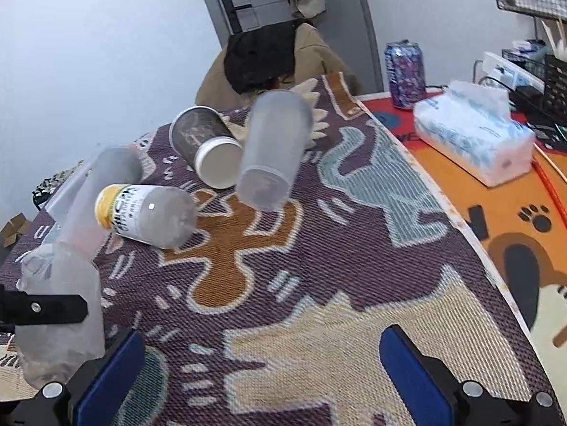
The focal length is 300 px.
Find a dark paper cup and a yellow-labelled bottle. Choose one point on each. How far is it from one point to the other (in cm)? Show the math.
Dark paper cup: pixel (206, 144), depth: about 32.7 cm
Yellow-labelled bottle: pixel (145, 214), depth: about 26.8 cm
Difference across the image: about 9.8 cm
Depth difference = 32.7 - 26.8 = 5.9 cm
Distance = sqrt(difference across the image^2 + depth difference^2) = sqrt(9.8^2 + 5.9^2) = 11.4 cm
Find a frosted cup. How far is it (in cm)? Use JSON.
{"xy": [97, 197], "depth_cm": 34.8}
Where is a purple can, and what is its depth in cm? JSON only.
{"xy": [405, 73], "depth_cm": 37.0}
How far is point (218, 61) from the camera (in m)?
0.958
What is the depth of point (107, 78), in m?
1.450
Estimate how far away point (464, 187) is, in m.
0.252
